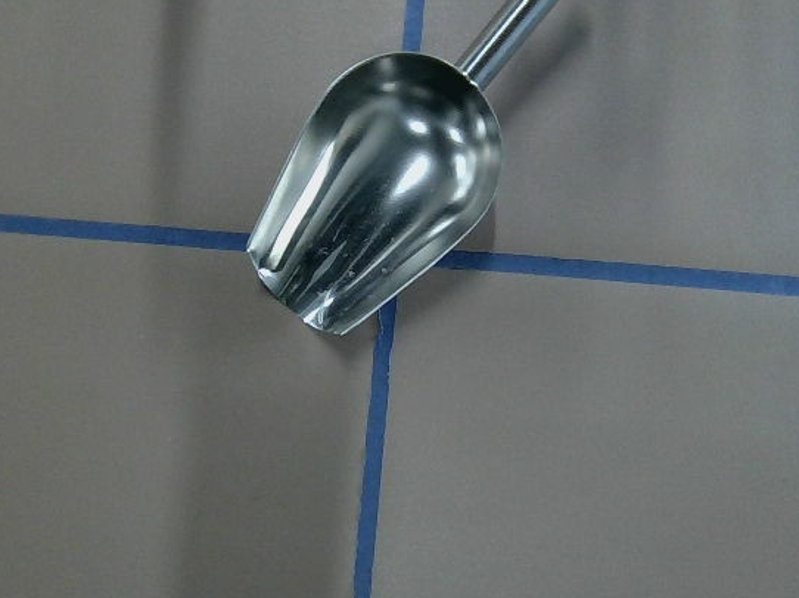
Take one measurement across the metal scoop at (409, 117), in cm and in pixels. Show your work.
Actual span: about 8.8 cm
Edges: (337, 80), (499, 164)
Apparent span = sqrt((499 - 337)^2 + (164 - 80)^2) = 182 px
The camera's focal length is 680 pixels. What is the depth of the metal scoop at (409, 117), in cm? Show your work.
Distance = focal length * actual span / apparent span = 680 * 8.8 / 182 = 32.9 cm
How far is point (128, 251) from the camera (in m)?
0.378
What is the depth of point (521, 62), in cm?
36.5
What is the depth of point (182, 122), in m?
0.377
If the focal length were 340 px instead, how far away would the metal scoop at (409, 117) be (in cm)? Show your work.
Distance = focal length * actual span / apparent span = 340 * 8.8 / 182 = 16.4 cm
